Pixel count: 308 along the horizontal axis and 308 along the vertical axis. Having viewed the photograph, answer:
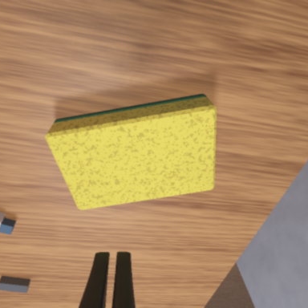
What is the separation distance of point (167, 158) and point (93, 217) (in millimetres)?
114

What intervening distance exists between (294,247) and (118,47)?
20.93 inches

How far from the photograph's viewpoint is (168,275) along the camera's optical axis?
11.88 inches

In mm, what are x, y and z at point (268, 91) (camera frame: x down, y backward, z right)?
(-46, -169, 84)

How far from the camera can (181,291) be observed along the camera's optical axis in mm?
330

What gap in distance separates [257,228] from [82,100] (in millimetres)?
233

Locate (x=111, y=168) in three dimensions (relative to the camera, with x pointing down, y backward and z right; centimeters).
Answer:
(1.1, -16.2, -3.1)

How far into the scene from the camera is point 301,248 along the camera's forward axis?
0.466m

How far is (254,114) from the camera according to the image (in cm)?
17.9

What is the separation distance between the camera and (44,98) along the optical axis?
0.154 metres

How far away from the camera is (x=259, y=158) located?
0.671 feet

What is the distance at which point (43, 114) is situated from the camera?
6.32 inches

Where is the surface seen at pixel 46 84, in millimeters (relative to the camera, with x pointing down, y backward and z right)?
(-47, -149, -74)

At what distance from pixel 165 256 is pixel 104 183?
157 mm

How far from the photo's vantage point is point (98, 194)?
0.175 m

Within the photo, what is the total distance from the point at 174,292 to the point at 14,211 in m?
0.251

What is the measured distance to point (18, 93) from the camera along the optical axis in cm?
15.0
